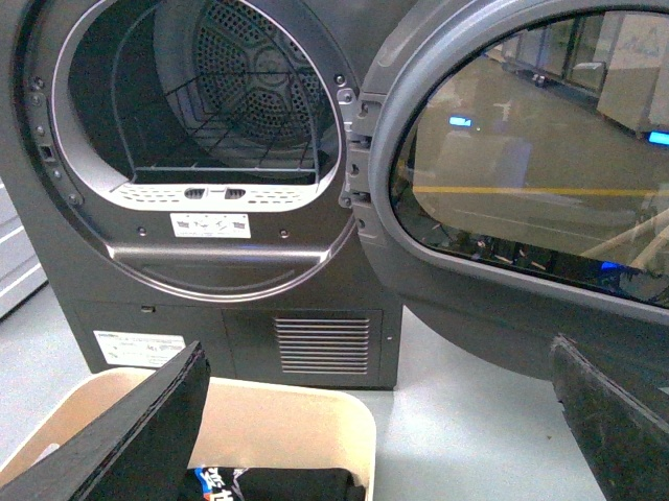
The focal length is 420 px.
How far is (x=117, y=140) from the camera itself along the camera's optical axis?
663 mm

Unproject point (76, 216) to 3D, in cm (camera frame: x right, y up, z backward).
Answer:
(-39.8, 6.0, -63.6)

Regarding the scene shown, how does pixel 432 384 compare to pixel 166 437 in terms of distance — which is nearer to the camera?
pixel 166 437

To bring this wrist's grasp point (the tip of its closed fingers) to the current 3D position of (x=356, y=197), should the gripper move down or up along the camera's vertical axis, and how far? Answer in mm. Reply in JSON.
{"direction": "up", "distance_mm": 95}

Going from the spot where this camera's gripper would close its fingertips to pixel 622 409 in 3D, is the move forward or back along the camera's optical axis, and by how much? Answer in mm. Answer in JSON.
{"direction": "back", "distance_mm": 24}

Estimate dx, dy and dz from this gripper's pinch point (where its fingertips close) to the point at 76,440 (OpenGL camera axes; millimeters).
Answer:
(-49, -7, 34)

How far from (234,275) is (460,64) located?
1.490 feet

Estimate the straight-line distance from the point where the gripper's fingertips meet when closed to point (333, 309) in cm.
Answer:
57.7

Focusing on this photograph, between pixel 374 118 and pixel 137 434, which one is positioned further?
pixel 374 118

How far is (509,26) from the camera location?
0.33 metres

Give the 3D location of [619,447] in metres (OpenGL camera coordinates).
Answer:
(0.053, -0.036, -0.077)

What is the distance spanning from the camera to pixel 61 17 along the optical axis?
480 mm

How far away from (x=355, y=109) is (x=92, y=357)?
674mm

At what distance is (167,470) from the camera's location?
8.3cm

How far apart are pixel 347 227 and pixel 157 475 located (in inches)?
20.72

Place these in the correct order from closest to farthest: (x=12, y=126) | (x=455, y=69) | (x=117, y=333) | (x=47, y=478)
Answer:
(x=47, y=478), (x=455, y=69), (x=12, y=126), (x=117, y=333)

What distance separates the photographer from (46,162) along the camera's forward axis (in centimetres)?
58.6

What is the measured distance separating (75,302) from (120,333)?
0.09 m

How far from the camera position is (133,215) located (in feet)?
2.07

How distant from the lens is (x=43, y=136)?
1.849ft

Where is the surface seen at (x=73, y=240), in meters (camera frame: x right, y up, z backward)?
(-0.401, 0.023, -0.634)

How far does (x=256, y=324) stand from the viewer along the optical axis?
2.314 feet

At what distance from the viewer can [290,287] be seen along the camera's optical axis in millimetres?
656

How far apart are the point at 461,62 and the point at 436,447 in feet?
1.88

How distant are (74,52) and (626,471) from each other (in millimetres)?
674

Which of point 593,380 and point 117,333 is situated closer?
point 593,380

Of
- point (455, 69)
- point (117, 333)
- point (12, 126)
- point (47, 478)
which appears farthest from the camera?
point (117, 333)
